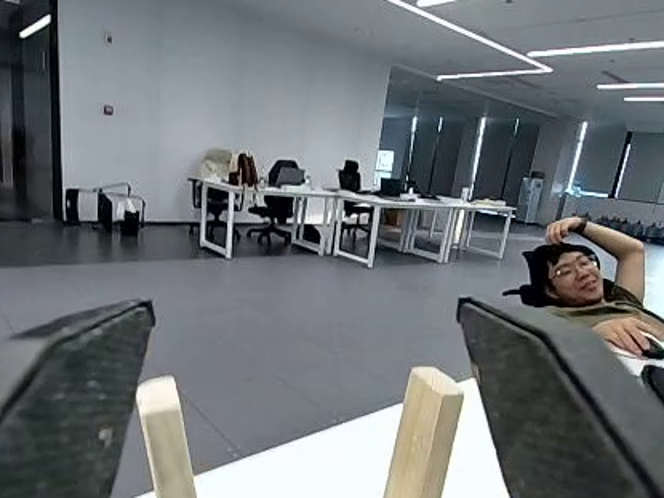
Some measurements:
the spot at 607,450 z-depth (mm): 58
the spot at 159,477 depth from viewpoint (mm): 164
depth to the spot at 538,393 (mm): 69
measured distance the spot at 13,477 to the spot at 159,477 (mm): 117
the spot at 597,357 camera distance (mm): 68
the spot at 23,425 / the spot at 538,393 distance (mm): 72
